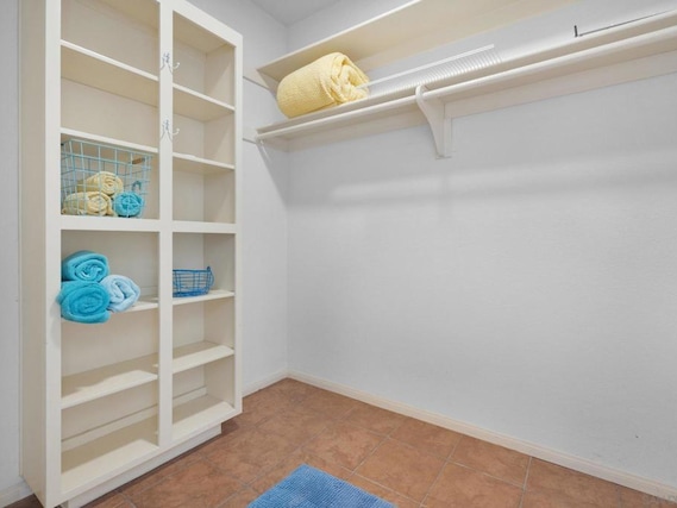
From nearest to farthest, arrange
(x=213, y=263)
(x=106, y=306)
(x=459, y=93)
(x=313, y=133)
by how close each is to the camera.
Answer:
(x=106, y=306), (x=459, y=93), (x=213, y=263), (x=313, y=133)

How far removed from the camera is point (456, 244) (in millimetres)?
1925

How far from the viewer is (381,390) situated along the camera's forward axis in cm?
226

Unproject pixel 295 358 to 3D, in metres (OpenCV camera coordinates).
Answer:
(-0.33, 0.81, 2.69)

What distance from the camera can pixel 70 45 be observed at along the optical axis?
134cm

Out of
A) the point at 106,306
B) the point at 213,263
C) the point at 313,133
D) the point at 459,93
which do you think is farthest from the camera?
the point at 313,133

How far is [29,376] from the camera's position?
1436mm

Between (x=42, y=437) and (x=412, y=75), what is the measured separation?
248 cm

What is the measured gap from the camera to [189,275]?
198 cm

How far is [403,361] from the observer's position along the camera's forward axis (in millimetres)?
2154

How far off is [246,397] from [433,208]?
5.75 ft

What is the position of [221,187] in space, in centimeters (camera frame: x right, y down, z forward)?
(-67, -38, 201)

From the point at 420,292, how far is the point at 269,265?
1.14 m

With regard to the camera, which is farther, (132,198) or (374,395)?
(374,395)

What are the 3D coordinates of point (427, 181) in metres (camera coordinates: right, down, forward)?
(0.53, -0.43, 2.02)

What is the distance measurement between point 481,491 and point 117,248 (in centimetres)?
203

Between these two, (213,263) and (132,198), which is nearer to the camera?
(132,198)

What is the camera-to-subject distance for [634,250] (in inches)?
57.0

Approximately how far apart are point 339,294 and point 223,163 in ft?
3.74

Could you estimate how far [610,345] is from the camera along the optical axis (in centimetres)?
151

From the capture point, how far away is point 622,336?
1483 millimetres

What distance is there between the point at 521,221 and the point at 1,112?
2.33 m
